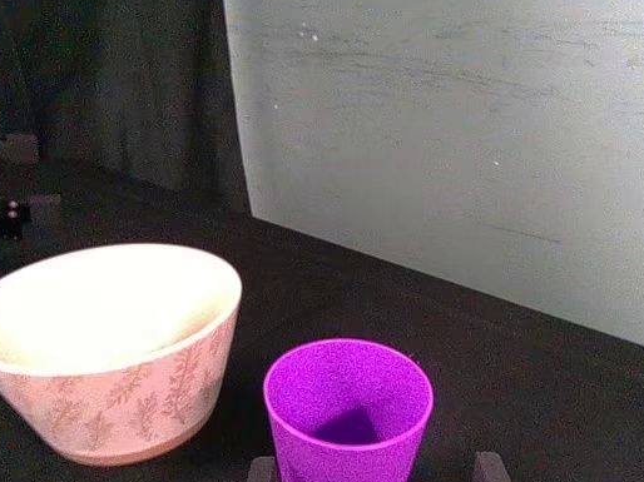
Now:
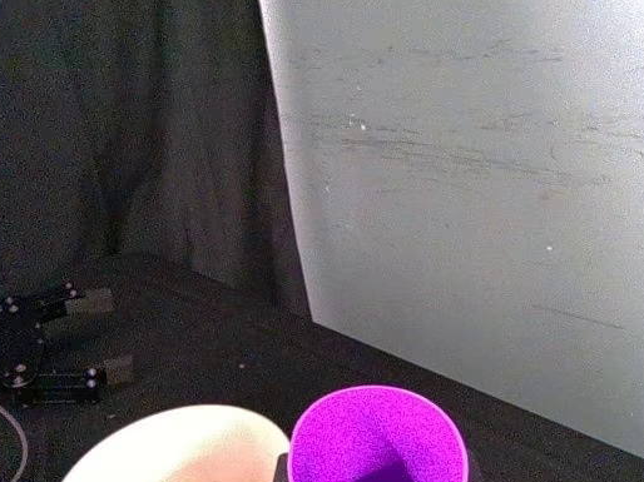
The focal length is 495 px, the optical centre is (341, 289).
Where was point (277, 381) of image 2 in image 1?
hidden
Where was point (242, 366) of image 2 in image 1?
hidden
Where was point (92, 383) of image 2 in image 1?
[13, 214]
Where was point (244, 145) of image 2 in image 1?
[188, 51]
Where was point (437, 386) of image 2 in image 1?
[388, 266]
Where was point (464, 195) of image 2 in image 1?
[415, 110]
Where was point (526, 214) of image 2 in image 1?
[476, 128]
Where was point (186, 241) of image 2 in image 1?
[122, 153]
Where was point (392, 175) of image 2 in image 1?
[343, 90]
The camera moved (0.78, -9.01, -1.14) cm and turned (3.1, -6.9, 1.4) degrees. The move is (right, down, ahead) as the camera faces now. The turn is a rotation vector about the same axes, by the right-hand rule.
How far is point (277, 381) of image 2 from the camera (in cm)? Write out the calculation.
Same point in image 1: hidden, so can't triangulate
Depth by eye ≈ 49.5 cm
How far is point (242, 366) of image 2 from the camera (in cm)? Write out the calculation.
Same point in image 1: hidden, so can't triangulate
Depth by eye ≈ 52.0 cm
